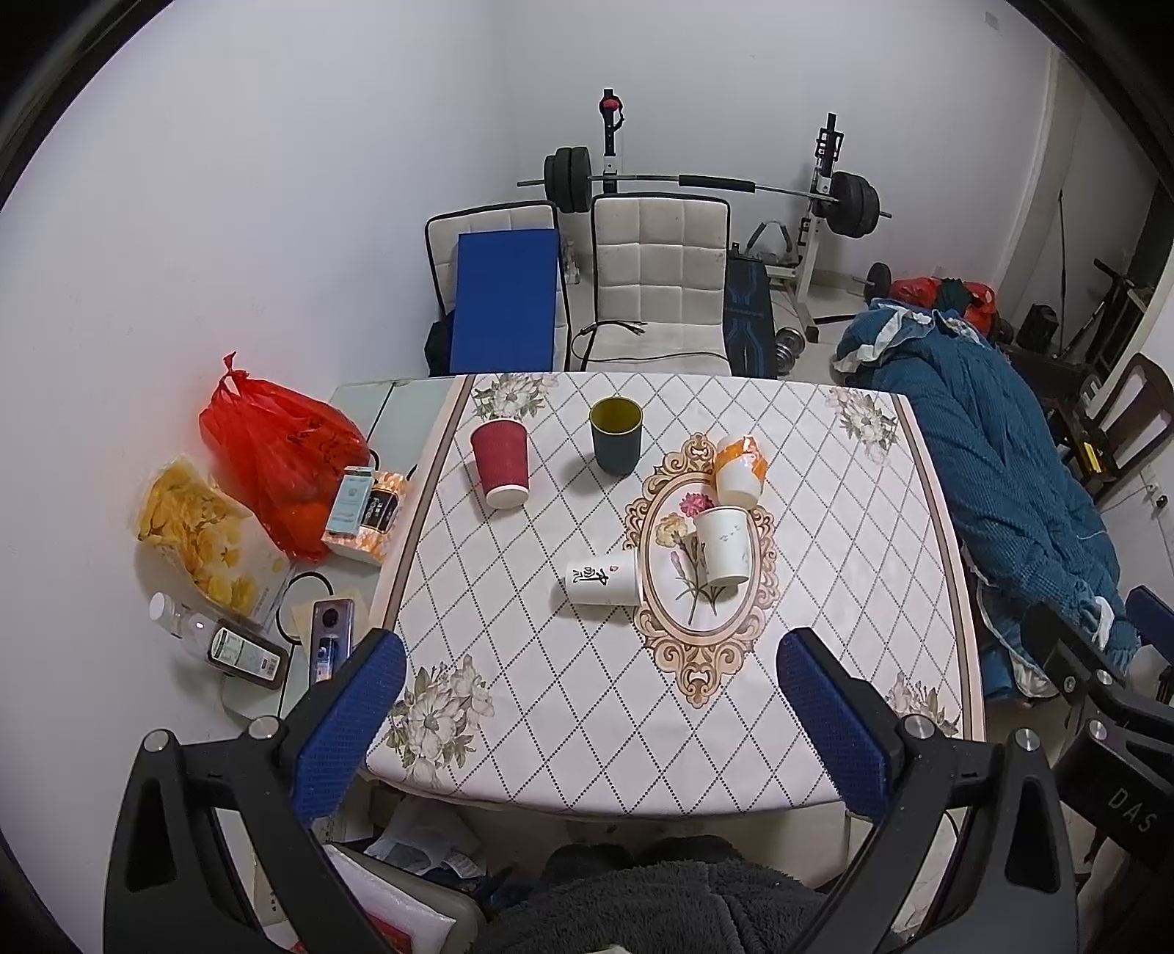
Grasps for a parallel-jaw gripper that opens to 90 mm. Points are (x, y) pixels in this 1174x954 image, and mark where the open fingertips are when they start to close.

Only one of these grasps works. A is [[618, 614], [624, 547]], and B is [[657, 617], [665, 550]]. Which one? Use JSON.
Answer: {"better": "A", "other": "misses"}

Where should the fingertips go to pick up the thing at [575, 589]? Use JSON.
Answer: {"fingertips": [[599, 615], [602, 551]]}

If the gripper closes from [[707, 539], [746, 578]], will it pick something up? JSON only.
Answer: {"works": false, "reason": "too_narrow"}

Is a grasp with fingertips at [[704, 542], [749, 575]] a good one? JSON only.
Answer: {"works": false, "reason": "finger_hits_object"}

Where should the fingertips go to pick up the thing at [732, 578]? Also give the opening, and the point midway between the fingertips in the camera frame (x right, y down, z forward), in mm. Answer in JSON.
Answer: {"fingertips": [[693, 550], [754, 547]], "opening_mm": 81, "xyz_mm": [171, 64, 550]}

